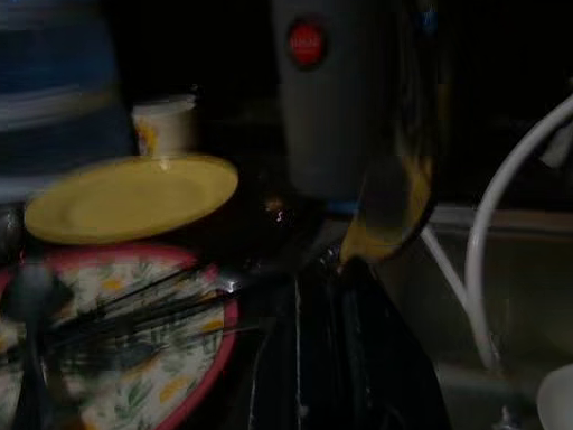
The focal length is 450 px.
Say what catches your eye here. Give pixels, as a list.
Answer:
- metal spoon (390,202)

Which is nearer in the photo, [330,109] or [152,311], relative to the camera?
[152,311]

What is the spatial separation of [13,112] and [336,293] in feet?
1.641

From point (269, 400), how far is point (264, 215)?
1.294ft

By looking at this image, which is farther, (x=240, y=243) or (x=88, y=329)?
(x=240, y=243)

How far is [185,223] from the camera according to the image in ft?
1.384

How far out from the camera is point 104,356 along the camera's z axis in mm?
265

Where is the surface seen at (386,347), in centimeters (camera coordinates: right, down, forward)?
(1.7, 2.2, 7.4)

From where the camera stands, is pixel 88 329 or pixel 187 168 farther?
pixel 187 168

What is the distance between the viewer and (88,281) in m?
0.335

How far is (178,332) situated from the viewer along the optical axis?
281 millimetres

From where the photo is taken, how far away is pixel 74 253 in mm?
369

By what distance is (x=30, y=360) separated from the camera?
10.49 inches

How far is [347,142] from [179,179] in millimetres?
207

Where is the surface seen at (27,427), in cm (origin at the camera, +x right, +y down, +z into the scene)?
(-12.7, 10.4, 22.4)

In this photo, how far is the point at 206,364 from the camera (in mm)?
248

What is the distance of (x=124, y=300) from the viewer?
1.028 feet

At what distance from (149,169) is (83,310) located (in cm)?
26.8
